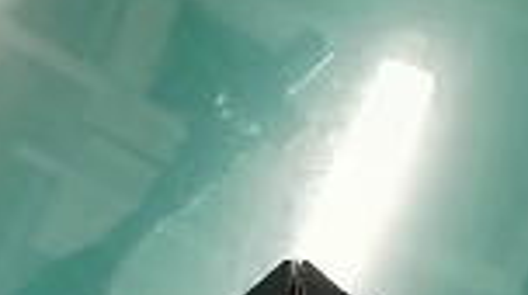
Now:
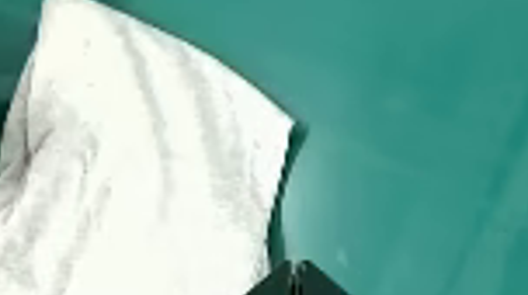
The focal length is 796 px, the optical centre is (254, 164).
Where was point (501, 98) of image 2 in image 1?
out of view
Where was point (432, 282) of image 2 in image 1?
out of view
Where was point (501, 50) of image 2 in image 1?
out of view
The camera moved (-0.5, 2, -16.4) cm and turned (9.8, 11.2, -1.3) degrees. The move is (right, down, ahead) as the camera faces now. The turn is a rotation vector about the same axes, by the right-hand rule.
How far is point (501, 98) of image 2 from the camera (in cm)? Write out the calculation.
In image 1: out of view, so can't triangulate
Depth by eye ≈ 51.5 cm
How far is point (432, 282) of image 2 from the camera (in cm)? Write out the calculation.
In image 1: out of view, so can't triangulate
Depth by eye ≈ 49.6 cm
